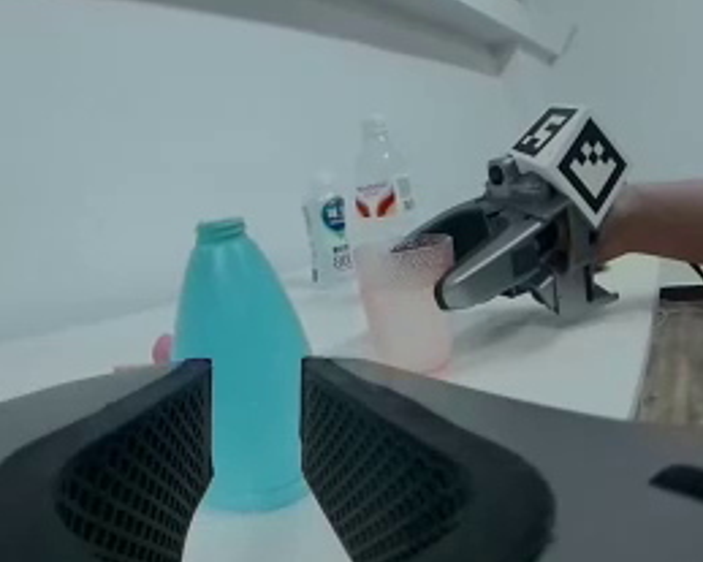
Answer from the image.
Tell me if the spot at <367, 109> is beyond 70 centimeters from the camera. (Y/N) Y
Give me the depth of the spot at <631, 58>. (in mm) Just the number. 1820
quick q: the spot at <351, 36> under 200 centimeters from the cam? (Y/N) Y
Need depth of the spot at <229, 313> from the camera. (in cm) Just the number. 19.0
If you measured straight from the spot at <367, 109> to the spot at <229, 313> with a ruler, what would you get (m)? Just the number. 0.969
